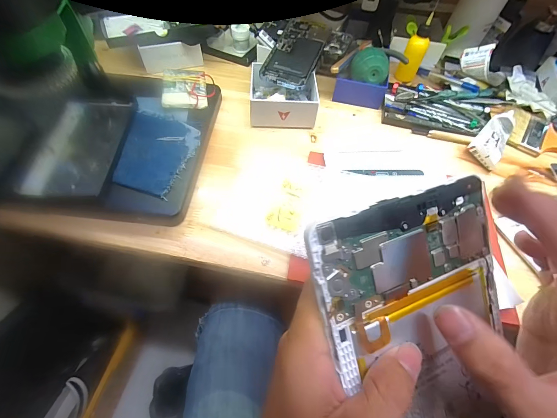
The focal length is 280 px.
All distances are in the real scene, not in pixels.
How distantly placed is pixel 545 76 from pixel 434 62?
0.617 feet

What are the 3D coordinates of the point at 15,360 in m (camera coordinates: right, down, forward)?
(-0.622, 0.358, 0.665)

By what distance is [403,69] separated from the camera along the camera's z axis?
500mm

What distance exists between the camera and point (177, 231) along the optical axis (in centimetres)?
33.6

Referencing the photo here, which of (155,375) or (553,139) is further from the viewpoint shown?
(155,375)

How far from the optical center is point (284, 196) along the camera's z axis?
0.352 m

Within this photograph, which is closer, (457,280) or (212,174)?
(457,280)

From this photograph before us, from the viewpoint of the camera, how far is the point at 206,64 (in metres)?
0.498

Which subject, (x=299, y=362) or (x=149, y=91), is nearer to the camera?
(x=299, y=362)

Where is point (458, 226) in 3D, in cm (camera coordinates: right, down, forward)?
(10.7, 1.0, 16.7)

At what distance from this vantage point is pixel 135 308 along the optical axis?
0.796 metres

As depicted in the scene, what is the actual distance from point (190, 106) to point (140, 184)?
14.6cm

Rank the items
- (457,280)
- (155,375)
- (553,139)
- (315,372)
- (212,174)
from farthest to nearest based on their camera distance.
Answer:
(155,375)
(553,139)
(212,174)
(457,280)
(315,372)

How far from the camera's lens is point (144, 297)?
0.801 meters

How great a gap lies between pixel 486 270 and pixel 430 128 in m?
0.328

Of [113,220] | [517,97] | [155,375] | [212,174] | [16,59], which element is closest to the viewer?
[16,59]

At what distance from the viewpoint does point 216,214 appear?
349 mm

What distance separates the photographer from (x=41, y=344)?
2.327 ft

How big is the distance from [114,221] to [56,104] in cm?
19.5

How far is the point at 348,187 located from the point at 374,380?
248mm

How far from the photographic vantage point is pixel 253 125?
0.427 meters

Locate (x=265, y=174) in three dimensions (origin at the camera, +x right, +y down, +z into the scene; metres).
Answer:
(-0.018, -0.047, 0.380)

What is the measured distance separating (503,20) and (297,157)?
450 millimetres
